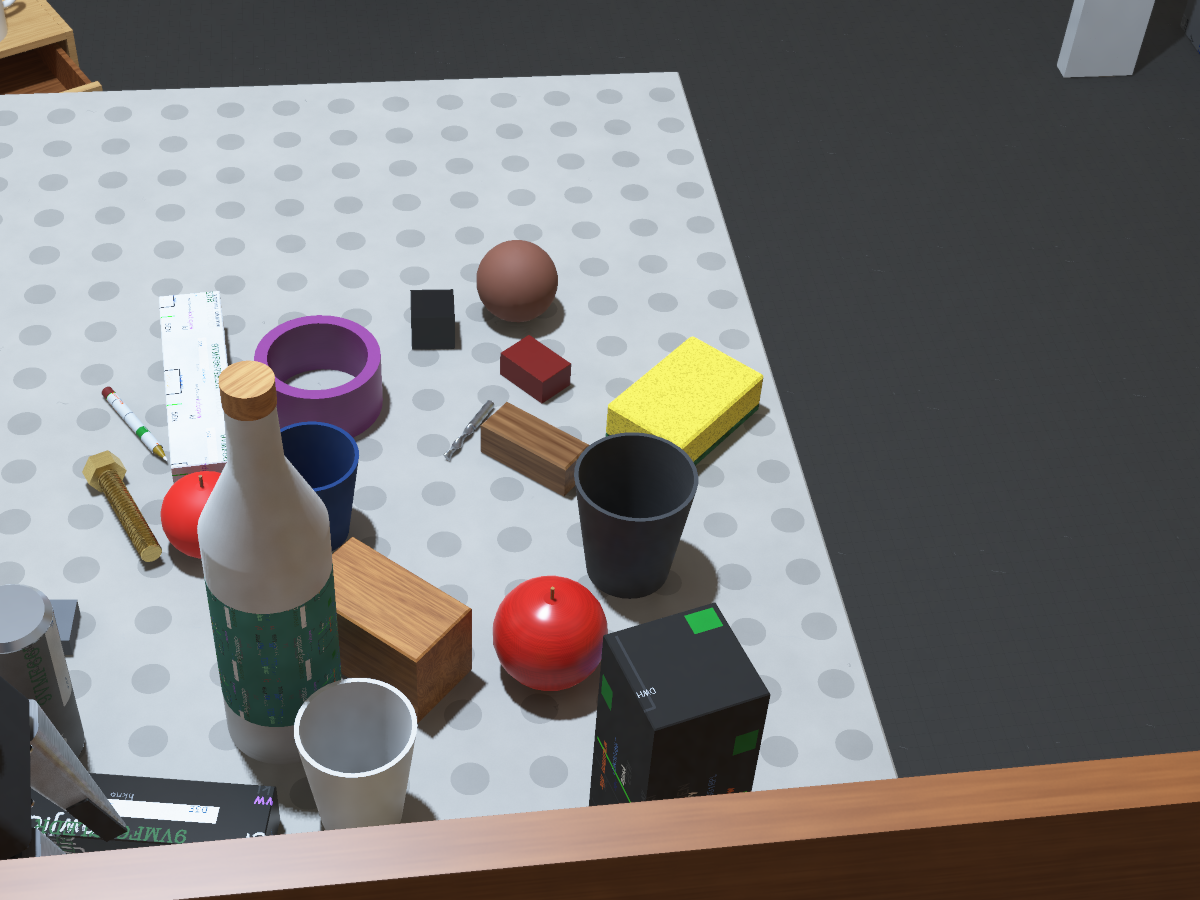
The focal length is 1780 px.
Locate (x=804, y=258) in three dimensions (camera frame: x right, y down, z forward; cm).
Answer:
(32.5, -30.5, 283.7)

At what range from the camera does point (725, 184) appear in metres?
2.966

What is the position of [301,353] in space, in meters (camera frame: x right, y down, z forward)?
(-0.234, -0.076, 1.396)

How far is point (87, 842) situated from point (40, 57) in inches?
67.16

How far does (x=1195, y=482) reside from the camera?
8.276 ft

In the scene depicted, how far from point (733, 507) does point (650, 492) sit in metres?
0.088

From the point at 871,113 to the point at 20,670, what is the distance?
7.730ft

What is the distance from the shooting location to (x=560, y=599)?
1.164 m

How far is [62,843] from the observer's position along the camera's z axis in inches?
41.90

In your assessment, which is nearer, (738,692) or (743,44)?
(738,692)

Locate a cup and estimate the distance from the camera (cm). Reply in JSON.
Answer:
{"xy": [633, 491], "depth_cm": 127.4}

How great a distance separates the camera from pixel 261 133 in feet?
5.363

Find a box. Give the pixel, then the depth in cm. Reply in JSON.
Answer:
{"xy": [194, 381], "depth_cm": 133.9}

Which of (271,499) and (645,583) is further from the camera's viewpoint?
(645,583)

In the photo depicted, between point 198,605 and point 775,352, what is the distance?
1.556 m

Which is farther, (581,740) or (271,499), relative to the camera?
(581,740)

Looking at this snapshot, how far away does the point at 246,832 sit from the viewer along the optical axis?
1.067 meters

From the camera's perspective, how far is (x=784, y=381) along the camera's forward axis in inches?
103.44

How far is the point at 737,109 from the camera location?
10.252ft
